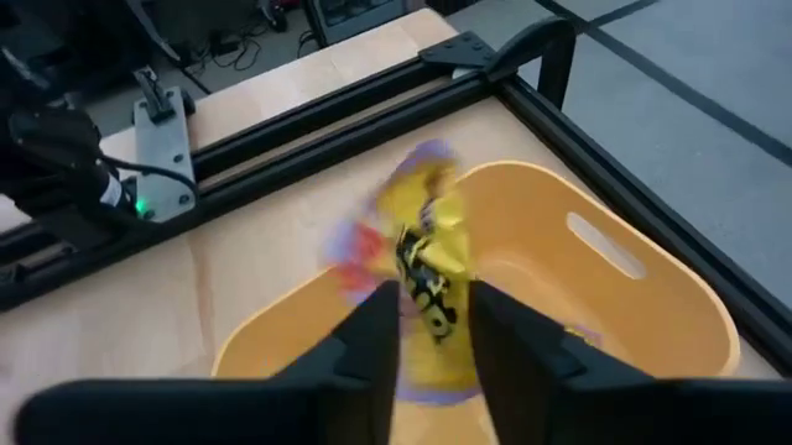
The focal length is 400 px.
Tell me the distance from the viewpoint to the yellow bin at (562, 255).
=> The camera is separated from the yellow bin by 23.5 centimetres.
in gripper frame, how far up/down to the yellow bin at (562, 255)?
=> The up/down offset of the yellow bin at (562, 255) from the tool axis, in the gripper's frame, is 4.4 centimetres down.
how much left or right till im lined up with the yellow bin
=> The left/right gap between the gripper fingers and the yellow bin measures 8.7 centimetres right.
